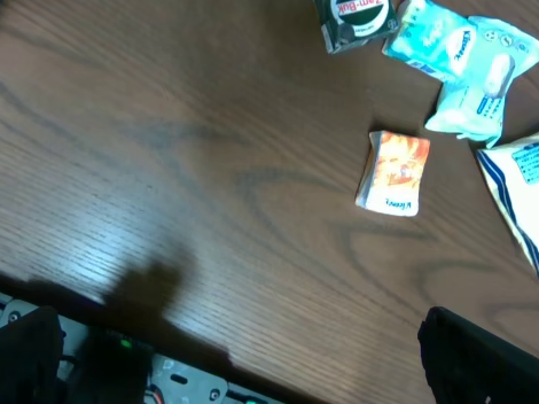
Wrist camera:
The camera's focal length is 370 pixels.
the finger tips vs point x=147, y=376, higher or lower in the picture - Higher.
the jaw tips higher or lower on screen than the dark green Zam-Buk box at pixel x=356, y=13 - Lower.
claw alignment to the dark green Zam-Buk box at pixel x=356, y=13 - Right 10.5 cm; up 7.5 cm.
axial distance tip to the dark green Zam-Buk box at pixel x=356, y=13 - 29.6 cm.
